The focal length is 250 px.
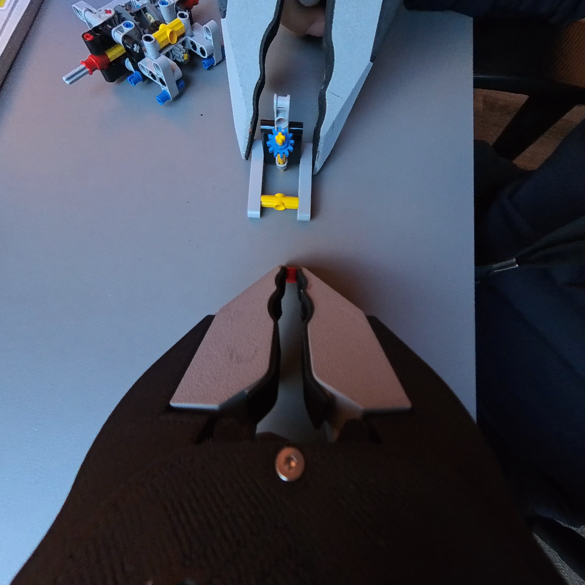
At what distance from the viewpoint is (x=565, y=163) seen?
20.3cm

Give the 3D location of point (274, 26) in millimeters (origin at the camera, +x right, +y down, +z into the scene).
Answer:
(-9, -139, 128)

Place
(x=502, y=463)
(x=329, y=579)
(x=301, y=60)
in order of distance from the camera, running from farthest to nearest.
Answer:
(x=502, y=463), (x=301, y=60), (x=329, y=579)

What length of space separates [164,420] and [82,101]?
229 mm

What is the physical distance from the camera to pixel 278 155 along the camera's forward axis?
0.524ft

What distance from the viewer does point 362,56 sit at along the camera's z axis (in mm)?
134

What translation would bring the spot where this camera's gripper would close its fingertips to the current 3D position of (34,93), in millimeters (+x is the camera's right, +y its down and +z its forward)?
(-178, -122, 17)

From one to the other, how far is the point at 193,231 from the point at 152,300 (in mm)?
50

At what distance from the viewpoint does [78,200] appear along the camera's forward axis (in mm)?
154

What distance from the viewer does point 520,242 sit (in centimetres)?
19.9

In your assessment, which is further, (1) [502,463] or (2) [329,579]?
(1) [502,463]

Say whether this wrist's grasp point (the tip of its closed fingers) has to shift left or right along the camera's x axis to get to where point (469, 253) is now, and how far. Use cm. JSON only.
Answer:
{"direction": "right", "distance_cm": 12.3}

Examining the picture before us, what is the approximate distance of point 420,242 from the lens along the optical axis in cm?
16.9

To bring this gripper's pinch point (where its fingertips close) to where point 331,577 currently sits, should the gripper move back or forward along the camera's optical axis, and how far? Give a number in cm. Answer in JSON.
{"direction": "back", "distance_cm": 11.5}

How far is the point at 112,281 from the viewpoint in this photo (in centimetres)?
14.5

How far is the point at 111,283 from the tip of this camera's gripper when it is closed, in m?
0.107

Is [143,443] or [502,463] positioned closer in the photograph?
[143,443]

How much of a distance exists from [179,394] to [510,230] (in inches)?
10.81

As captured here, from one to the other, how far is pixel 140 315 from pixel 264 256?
0.263 feet

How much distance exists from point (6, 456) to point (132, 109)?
0.715ft

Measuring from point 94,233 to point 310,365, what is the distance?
159 millimetres

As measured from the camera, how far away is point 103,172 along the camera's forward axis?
0.160 m

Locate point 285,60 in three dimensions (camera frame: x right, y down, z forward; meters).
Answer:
(-0.006, -0.186, 0.197)

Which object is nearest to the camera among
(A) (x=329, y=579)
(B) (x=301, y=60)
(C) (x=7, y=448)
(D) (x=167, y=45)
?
(A) (x=329, y=579)

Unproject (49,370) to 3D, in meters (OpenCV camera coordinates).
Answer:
(-0.129, 0.042, 0.131)

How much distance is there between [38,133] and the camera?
16.2 cm
